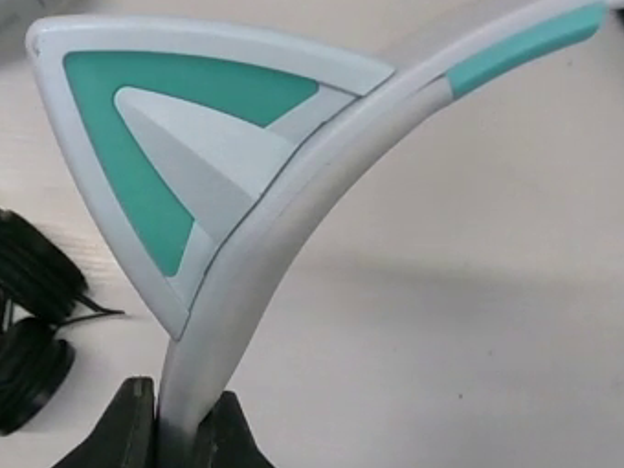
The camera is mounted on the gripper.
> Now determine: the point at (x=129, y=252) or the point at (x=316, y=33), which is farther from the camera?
the point at (x=316, y=33)
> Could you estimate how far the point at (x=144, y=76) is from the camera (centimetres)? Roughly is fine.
11 centimetres
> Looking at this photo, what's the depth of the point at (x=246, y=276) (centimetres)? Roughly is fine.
12 centimetres
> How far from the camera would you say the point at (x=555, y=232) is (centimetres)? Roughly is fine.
53 centimetres
